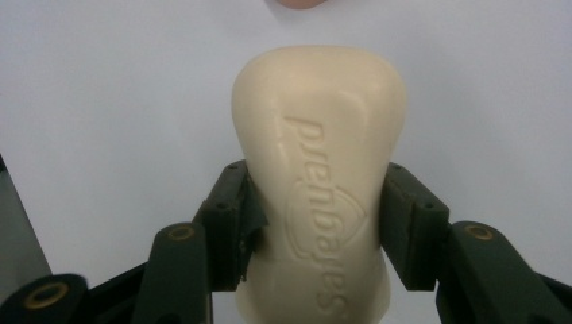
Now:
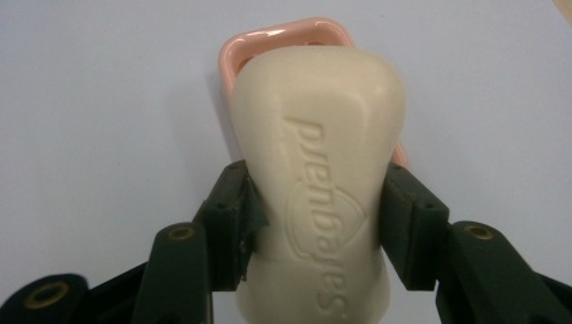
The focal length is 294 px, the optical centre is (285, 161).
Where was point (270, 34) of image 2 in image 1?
out of view
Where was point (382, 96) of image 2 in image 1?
moved
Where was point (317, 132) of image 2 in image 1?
moved
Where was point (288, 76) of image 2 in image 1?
moved
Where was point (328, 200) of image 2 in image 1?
moved
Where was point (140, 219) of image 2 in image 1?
[165, 13]
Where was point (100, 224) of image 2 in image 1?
[131, 22]
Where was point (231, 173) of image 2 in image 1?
on the gripper
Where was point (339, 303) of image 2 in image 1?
moved
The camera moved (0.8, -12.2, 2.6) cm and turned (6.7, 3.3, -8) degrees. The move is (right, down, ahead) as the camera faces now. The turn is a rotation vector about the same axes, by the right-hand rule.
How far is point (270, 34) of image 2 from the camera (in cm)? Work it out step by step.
In image 1: out of view, so can't triangulate
Depth by eye: about 17.5 cm
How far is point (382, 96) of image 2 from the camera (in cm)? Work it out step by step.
In image 1: it moved, so can't triangulate
Depth by eye: about 7.9 cm
